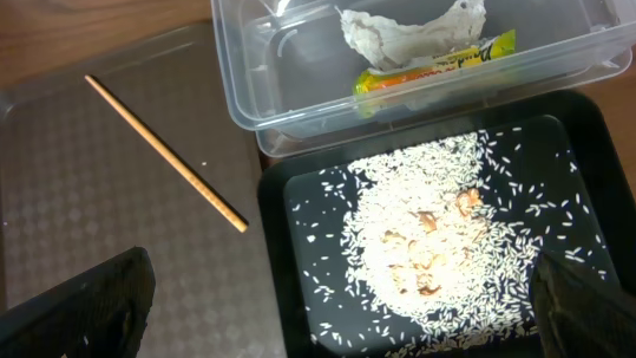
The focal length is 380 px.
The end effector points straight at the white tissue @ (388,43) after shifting 43 millimeters right and 13 millimeters up.
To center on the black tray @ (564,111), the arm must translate right.
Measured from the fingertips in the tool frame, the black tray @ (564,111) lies 186 millimeters right, 35 millimeters down and 225 millimeters forward.
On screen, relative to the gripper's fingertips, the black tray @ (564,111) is higher.
